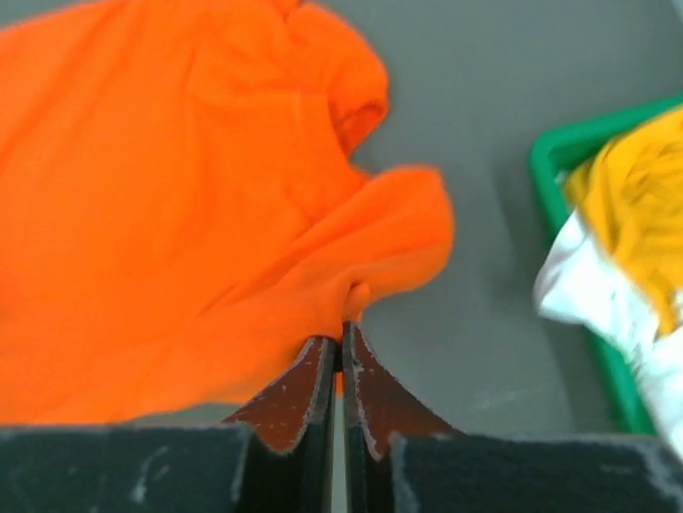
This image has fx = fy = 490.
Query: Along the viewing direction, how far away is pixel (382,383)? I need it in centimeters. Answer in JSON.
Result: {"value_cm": 9.5}
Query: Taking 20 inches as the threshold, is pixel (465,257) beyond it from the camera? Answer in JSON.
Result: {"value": false}
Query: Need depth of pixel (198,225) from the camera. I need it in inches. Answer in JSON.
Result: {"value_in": 14.9}
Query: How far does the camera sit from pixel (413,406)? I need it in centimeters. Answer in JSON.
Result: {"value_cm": 8.4}
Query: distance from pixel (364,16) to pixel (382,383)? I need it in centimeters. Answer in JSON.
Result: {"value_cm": 40.1}
